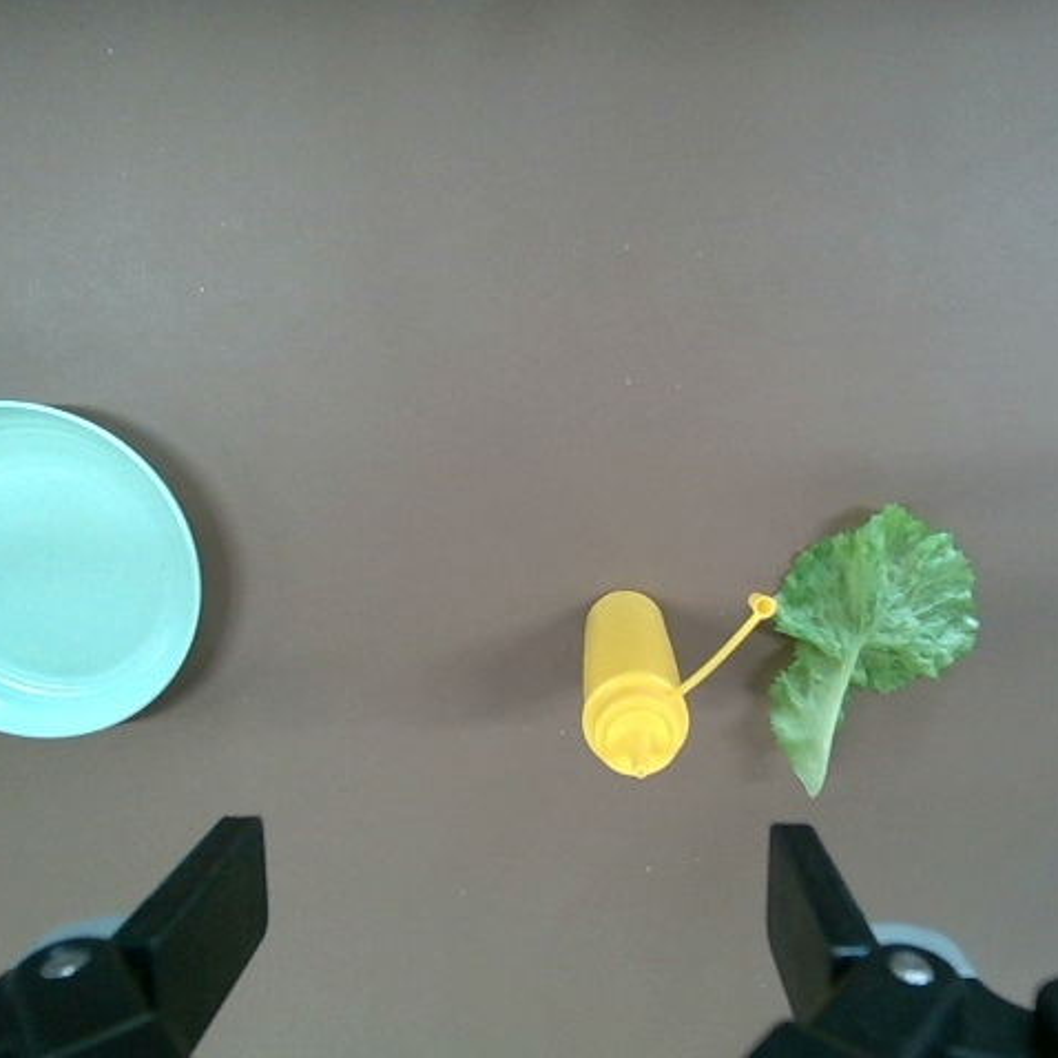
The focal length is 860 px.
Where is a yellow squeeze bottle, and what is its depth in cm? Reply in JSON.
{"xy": [636, 709], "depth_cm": 36.9}
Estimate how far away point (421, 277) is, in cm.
47.6
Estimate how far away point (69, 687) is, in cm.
51.7
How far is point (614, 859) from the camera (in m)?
0.552
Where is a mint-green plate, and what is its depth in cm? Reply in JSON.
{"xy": [32, 554], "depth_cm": 50.3}
